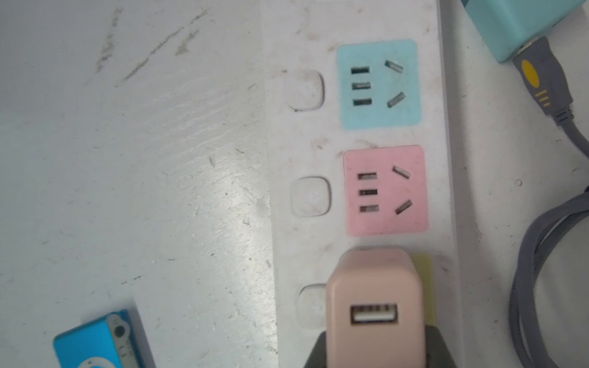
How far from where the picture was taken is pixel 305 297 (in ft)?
0.400

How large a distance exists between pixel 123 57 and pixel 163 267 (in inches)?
4.18

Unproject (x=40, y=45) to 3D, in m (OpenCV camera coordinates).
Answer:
(-0.130, -0.069, 0.184)

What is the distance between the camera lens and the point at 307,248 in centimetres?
12.3

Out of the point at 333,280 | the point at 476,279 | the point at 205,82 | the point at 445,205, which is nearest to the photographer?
the point at 333,280

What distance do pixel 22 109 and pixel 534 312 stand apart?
0.264 m

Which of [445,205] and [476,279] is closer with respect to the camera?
[445,205]

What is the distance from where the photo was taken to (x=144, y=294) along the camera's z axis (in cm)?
16.7

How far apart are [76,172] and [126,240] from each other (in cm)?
4.3

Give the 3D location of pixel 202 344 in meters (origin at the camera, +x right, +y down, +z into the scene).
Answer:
(-0.044, 0.076, 0.160)

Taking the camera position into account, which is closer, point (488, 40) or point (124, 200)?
point (488, 40)

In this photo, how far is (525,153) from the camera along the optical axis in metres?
0.128

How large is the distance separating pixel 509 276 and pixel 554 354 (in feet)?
0.142

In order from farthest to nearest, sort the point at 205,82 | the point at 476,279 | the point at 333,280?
1. the point at 205,82
2. the point at 476,279
3. the point at 333,280

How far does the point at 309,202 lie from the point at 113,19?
0.145 meters

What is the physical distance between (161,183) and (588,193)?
206mm

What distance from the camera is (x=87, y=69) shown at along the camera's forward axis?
7.01 inches

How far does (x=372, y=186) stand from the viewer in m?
0.116

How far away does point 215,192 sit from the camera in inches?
6.38

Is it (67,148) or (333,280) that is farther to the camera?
(67,148)

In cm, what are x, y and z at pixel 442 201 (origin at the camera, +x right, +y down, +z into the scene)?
(6.1, 0.7, 10.9)

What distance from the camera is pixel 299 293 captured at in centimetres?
12.3

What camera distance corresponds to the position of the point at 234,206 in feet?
0.524
